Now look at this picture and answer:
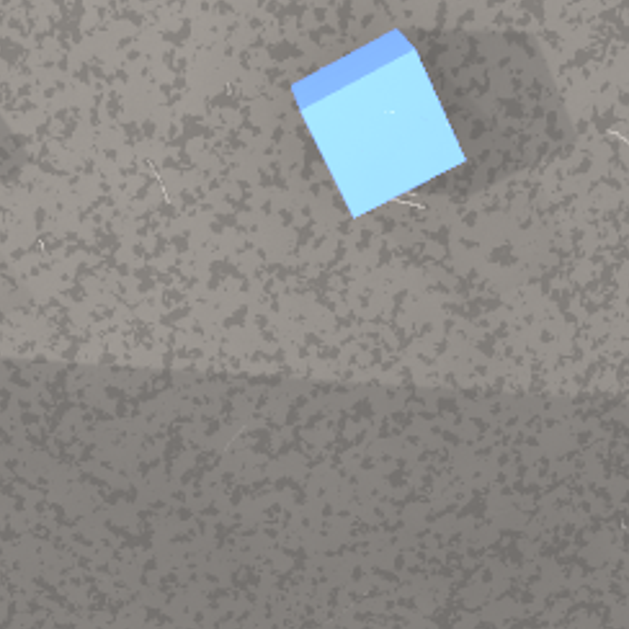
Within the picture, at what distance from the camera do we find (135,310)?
41.7 centimetres

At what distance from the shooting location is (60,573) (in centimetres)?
44.5

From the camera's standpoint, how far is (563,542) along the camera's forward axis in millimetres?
457

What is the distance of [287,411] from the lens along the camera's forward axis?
433 millimetres

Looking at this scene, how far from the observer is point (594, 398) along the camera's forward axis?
44.1cm

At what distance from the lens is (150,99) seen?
39.7 centimetres
